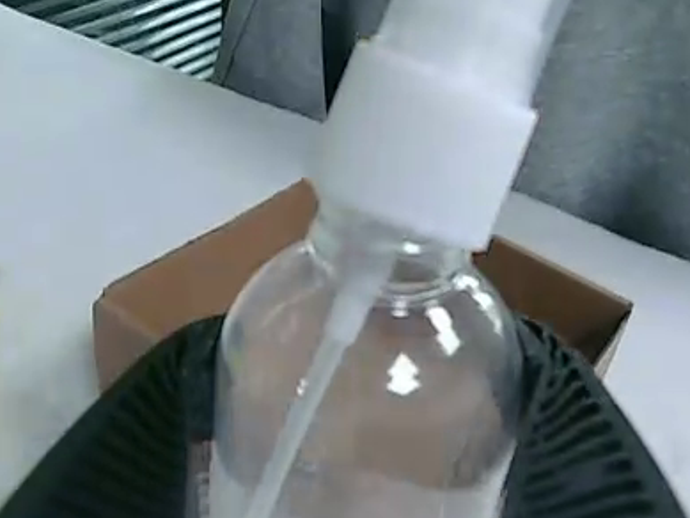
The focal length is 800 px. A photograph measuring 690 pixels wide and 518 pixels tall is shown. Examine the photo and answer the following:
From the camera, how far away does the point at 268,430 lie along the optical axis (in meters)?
0.112

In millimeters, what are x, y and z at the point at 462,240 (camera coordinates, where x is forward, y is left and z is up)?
(98, -14, 2)

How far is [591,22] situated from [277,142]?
0.732ft

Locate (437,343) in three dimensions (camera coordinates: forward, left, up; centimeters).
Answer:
(10.8, -1.2, -1.1)

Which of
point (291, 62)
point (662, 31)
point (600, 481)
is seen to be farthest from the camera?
point (291, 62)

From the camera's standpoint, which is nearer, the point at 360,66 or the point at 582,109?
the point at 360,66

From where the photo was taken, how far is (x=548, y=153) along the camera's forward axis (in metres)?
0.505

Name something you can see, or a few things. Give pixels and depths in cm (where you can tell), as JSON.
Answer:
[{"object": "clear bottle", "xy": [376, 474]}, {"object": "thin tube", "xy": [297, 430], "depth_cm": 10.9}]

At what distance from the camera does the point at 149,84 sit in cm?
58.6

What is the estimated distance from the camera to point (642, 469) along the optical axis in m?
0.093

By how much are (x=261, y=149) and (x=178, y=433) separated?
1.472 feet

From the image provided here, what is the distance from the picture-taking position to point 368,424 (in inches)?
4.22

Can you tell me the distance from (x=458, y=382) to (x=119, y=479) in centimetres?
4.5

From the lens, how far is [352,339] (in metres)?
0.105

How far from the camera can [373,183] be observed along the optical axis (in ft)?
0.311

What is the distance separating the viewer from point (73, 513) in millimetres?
89

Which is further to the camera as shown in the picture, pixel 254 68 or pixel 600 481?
pixel 254 68

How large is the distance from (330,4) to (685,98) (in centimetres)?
24.2
